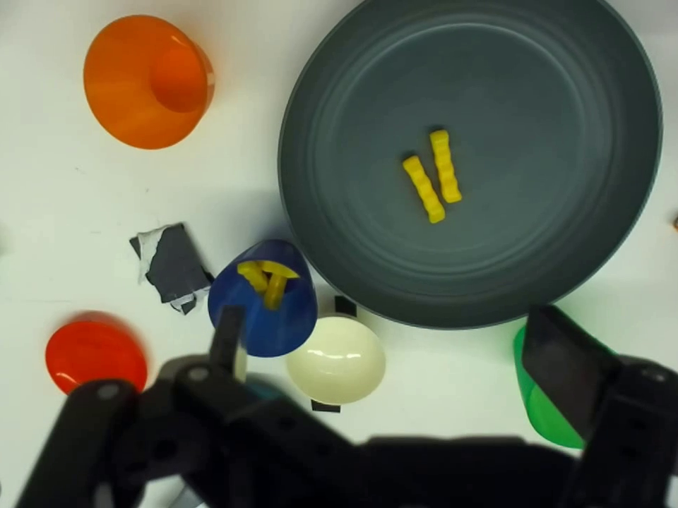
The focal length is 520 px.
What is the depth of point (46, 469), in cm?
8.7
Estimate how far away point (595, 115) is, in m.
0.350
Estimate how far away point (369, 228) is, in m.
0.404
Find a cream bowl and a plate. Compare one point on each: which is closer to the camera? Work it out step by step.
Cream bowl: pixel (338, 366), depth ≈ 43.5 cm
Plate: pixel (520, 141), depth ≈ 36.7 cm
Comparison: 36.7 < 43.5
Closer: plate
